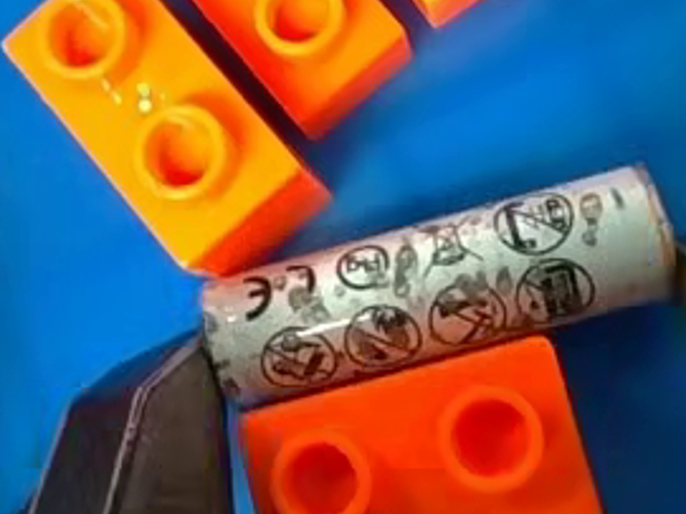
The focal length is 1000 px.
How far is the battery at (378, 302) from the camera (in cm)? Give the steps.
Physical size: about 4.7 cm
Endpoints: (212, 347), (669, 226)
Apparent size = sqrt((669 - 212)^2 + (347 - 226)^2) = 473 px
Depth = focal length * physical size / apparent size = 1000 * 4.7 / 473 = 9.9 cm
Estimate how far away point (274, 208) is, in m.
0.106
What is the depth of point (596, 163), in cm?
11.0
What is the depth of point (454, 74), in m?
0.113
